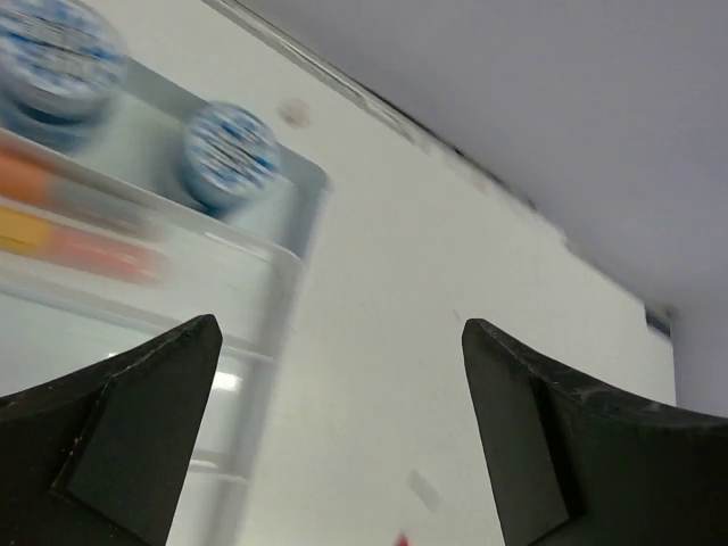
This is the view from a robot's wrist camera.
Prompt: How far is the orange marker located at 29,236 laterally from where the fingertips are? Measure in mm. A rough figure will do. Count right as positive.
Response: -189

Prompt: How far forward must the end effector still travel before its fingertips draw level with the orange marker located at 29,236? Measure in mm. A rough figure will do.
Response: 102

